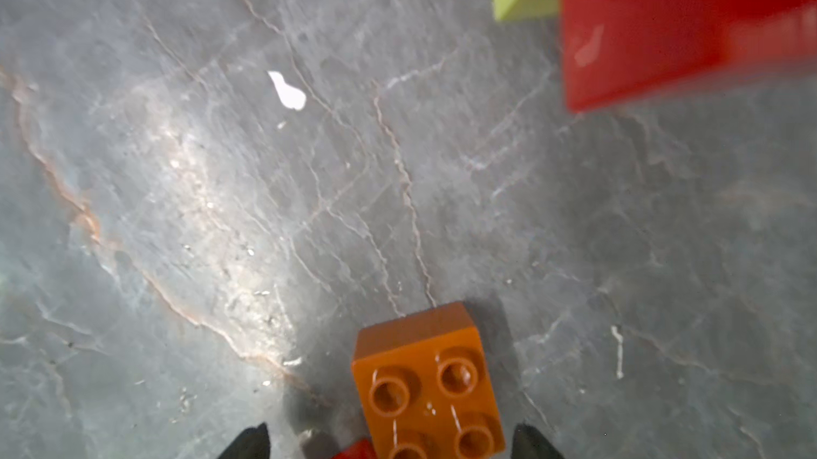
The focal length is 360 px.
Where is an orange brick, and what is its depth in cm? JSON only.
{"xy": [417, 364], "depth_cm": 8.6}
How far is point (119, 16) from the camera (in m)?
0.10
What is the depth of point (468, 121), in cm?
9.8
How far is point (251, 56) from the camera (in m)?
0.10
